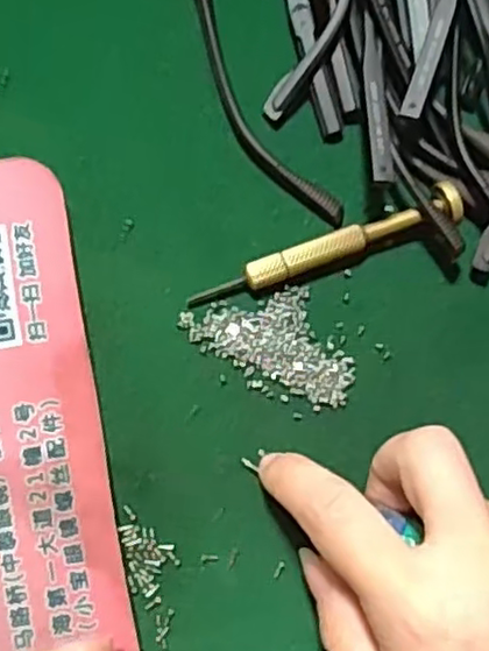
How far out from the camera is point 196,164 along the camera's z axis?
256 mm

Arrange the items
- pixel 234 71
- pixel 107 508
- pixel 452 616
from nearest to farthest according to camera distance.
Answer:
pixel 452 616
pixel 107 508
pixel 234 71

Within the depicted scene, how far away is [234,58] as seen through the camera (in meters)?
0.260

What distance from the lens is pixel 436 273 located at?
0.874ft

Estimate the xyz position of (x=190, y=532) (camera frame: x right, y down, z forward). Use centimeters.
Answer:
(-1.8, 6.8, 24.4)

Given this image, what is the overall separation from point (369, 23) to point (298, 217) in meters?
0.067

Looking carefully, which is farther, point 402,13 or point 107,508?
point 402,13

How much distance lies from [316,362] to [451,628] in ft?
0.315

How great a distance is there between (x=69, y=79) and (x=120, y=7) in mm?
30

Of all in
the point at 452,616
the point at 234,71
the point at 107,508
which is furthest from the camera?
the point at 234,71

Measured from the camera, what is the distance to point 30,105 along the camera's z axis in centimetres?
25.0

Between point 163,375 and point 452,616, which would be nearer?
point 452,616

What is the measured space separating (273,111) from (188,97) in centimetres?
2.9

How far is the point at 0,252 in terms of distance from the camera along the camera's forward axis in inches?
9.44

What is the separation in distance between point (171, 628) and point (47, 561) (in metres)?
0.046

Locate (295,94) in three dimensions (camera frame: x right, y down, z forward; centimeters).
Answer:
(1.7, -7.7, 25.8)

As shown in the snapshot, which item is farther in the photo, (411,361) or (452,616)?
(411,361)

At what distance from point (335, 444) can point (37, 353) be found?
103mm

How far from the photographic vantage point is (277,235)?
259 millimetres

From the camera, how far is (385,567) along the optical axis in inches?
7.83

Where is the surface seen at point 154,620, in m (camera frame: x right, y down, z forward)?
(-0.029, 0.096, 0.240)

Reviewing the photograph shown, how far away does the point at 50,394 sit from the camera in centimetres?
23.8

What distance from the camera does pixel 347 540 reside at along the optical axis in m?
0.204
